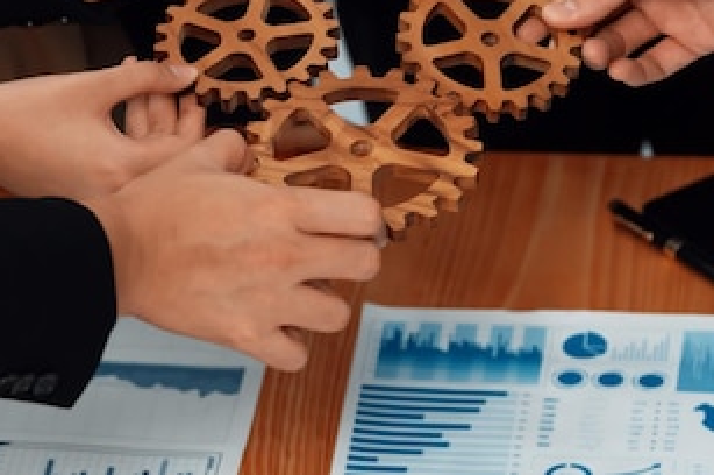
Prompt: How far does the interlocking gear near <375, 150> extend at its longest? Write numbers in words.
Response: ten centimetres

Prompt: Compute the depth of the interlocking gear near <375, 150> in camera coordinates. Write numbers in words.
Response: one hundred forty-one centimetres

